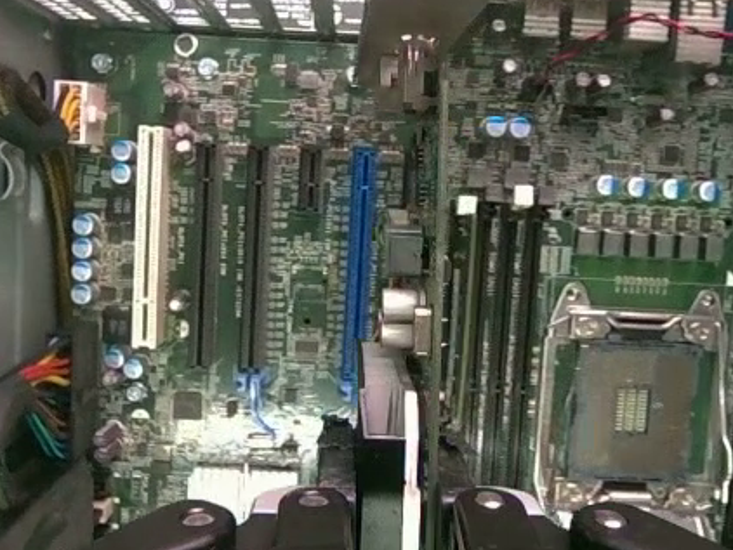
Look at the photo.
The camera sees the thin flat gpu card seen at (x=388, y=443) at a depth of 13.0cm.
Going straight from the thin flat gpu card seen at (x=388, y=443) to the surface at (x=283, y=103) covers 17.4cm.
The green board seen at (x=289, y=104) is at a depth of 26.8cm.
In the real scene, the square silver chip socket seen at (x=638, y=410) and the green board seen at (x=289, y=104) are separated by 18.9cm, point to point.
In the real scene, the surface at (x=468, y=61) and the surface at (x=282, y=523) are separated by 21.1cm, point to point.
